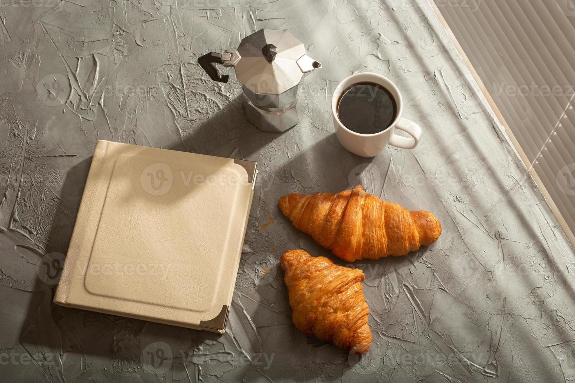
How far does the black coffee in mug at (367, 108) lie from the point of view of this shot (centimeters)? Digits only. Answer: 59.9
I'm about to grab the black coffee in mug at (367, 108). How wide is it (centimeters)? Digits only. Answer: 6.5
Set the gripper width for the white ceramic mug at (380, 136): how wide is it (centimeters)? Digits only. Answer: 10.6
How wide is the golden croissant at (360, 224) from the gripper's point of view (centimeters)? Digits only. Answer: 8.5
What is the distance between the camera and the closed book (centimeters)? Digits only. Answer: 61.6
